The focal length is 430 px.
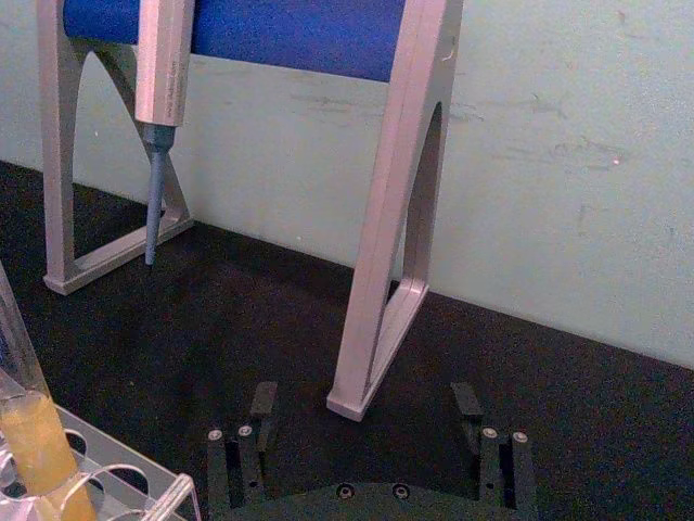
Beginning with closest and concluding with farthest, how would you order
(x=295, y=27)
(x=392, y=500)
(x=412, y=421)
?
(x=392, y=500), (x=295, y=27), (x=412, y=421)

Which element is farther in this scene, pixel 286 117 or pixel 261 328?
pixel 286 117

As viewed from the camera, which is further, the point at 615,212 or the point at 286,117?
the point at 286,117

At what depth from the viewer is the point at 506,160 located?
1.112ft

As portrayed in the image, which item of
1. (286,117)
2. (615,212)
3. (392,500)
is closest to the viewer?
(392,500)

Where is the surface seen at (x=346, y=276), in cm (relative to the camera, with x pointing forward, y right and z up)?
(42.8, 0.2, -1.5)

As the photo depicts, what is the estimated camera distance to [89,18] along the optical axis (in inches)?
11.73

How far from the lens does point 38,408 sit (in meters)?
0.168

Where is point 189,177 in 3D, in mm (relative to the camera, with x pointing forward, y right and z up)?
(485, -177, 95)

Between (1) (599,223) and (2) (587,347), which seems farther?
(2) (587,347)

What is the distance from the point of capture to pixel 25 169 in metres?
0.598

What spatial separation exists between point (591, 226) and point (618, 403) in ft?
0.440

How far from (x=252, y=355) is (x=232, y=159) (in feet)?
0.731

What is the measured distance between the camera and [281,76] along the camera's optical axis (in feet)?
1.273

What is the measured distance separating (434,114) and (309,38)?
85 mm

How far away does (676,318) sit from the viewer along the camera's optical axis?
339 mm

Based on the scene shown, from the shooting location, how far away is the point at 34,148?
58.4 centimetres

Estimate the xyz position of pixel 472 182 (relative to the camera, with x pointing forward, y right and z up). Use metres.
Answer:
(0.357, 0.107, 0.065)

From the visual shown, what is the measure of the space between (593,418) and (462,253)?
0.164 metres

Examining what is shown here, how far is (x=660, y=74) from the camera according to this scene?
0.908 ft

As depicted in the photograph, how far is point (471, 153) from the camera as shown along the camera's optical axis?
34.7cm

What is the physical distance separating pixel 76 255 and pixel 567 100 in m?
0.465

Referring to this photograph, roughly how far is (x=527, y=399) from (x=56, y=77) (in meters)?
0.420
